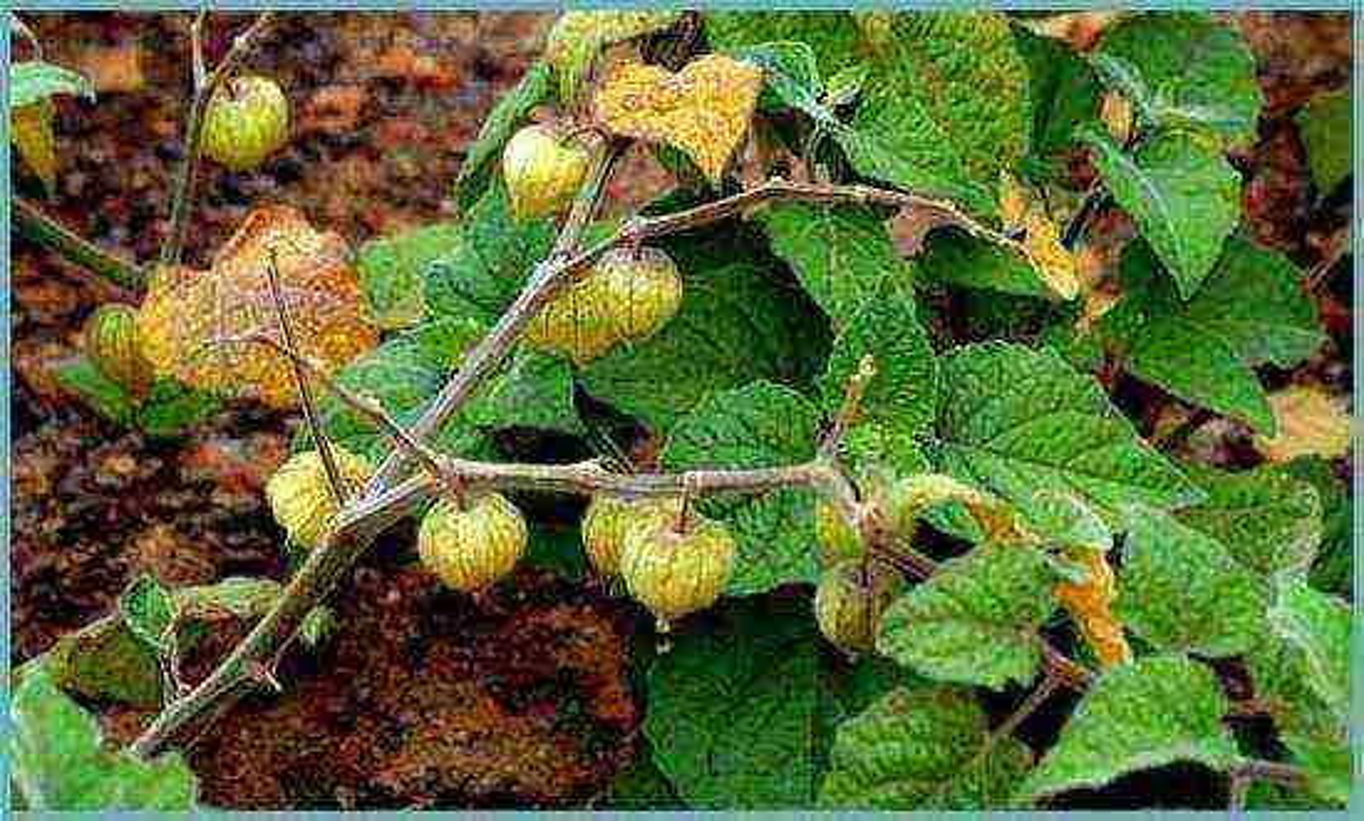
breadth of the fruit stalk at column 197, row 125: 0.5 cm
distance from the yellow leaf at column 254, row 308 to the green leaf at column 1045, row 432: 26.2 cm
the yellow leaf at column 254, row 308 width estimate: 5.7 cm
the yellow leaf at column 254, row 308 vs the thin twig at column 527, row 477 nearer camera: the thin twig
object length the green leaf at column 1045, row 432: 8.3 cm
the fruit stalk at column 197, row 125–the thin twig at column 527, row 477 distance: 25.7 cm
